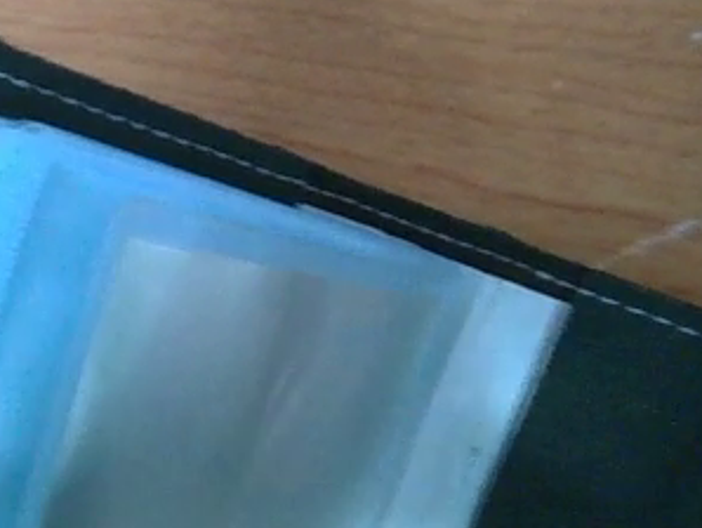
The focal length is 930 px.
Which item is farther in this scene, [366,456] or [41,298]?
[366,456]

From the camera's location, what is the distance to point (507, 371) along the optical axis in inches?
4.99

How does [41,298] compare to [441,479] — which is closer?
[41,298]

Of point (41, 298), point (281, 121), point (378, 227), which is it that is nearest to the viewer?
point (41, 298)

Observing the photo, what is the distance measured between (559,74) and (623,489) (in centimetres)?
5.5

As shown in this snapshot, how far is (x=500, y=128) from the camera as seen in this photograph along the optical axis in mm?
131

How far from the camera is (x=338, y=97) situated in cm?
13.9

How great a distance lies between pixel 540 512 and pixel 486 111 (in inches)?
2.14

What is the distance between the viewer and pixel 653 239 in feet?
0.411

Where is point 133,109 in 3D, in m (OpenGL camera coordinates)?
(-0.024, 0.017, -0.098)

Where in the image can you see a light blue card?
(213, 522)

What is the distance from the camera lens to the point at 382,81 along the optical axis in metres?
0.137

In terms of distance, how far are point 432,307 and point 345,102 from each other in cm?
3.4

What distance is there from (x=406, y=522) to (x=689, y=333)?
1.72 inches

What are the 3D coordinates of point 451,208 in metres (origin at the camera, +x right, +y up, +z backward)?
(0.013, 0.008, -0.133)

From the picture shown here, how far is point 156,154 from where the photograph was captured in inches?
3.95

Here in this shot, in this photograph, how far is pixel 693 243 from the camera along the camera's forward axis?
4.88 inches

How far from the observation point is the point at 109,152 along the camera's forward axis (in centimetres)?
9.8
